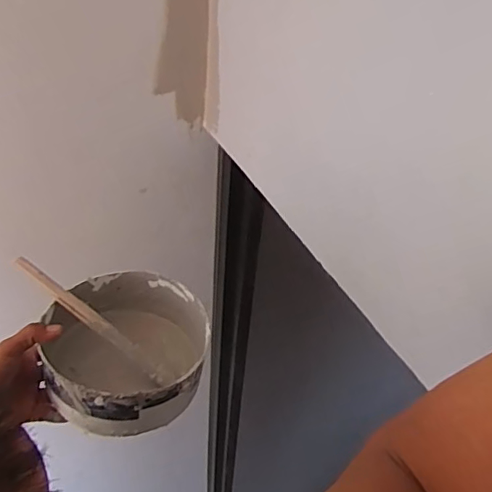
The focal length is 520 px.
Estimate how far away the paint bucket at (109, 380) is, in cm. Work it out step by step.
Edge pixels: (38, 349), (208, 349)
Physical size ≈ 19.6 cm
Apparent size = 208 - 38 = 170 px
Depth = focal length × physical size / apparent size = 520 × 19.6 / 170 = 60.0 cm
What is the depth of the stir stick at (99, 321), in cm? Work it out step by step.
Edge pixels: (18, 257), (166, 382)
Physical size ≈ 21.9 cm
Apparent size = √((166 - 18)² + (382 - 257)²) = 194 px
Depth = focal length × physical size / apparent size = 520 × 21.9 / 194 = 58.7 cm
